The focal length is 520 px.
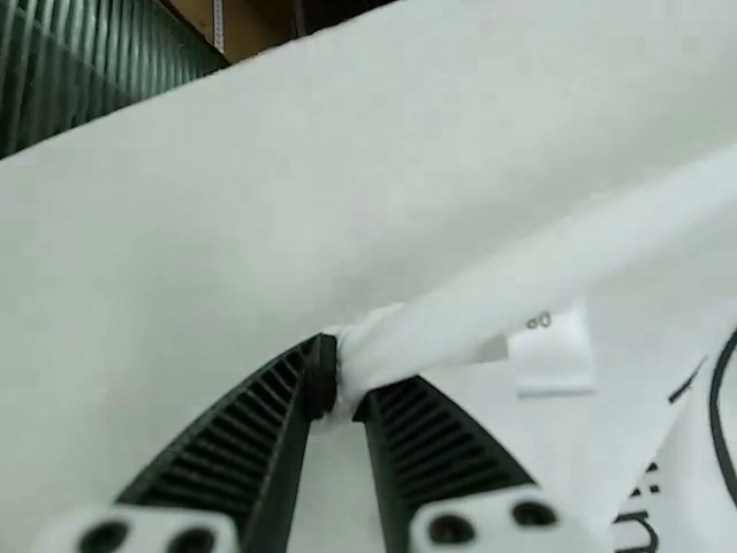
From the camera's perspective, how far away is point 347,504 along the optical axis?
0.186 m

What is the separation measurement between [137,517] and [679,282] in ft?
0.554

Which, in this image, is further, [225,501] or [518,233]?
[518,233]

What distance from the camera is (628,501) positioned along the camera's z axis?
0.521 ft

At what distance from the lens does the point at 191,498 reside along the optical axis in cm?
8.2

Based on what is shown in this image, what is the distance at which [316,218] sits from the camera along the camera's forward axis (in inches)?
8.99

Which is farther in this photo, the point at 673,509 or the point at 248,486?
the point at 673,509

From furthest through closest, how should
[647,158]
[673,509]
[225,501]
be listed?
[647,158] > [673,509] > [225,501]

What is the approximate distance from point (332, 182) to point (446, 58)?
0.247ft

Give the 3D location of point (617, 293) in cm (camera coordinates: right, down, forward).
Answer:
(8.4, 0.6, 17.4)

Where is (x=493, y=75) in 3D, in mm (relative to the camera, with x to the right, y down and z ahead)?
(54, -85, 222)

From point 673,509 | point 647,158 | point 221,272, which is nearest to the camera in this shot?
point 673,509

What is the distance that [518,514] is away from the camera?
7.8cm

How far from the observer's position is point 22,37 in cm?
66.2

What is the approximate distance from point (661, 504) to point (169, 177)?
248 millimetres

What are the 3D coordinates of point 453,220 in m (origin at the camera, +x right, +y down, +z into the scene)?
(0.034, -0.022, 0.207)

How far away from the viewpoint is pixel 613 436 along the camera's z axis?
16.4 centimetres

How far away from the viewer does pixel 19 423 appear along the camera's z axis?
248mm

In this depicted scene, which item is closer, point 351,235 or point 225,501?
point 225,501

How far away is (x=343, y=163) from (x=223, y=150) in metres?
0.068

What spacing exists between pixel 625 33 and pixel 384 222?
122mm

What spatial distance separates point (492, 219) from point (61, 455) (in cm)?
21.4

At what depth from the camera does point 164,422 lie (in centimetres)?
22.1
